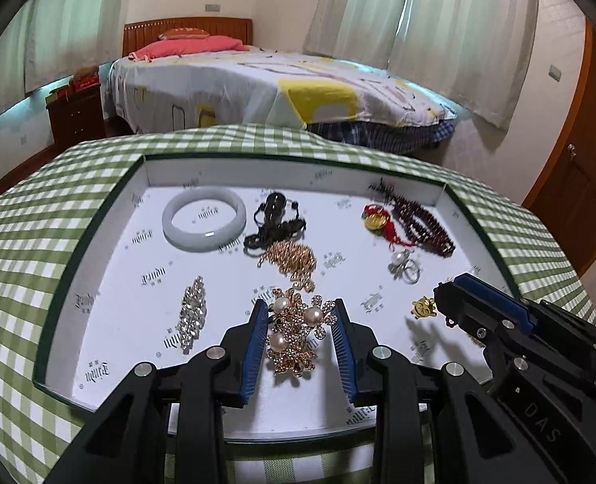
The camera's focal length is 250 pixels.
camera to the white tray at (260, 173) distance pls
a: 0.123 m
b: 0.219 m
b
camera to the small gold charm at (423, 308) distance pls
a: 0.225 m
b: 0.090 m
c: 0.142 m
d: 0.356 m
c
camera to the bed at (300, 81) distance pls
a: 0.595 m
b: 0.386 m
b
